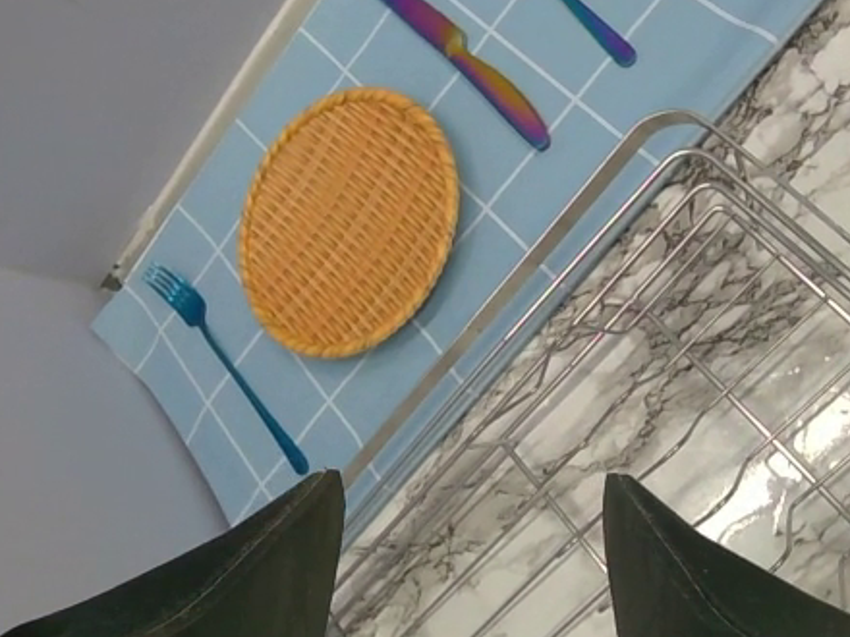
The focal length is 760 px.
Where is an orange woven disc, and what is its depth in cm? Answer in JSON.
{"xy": [354, 193], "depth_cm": 50.4}
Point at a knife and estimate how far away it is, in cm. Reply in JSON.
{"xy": [435, 29], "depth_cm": 49.3}
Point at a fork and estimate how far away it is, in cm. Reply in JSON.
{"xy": [170, 286], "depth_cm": 58.3}
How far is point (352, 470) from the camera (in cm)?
37.6
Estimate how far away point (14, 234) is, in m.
0.585
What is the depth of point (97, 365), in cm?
58.7
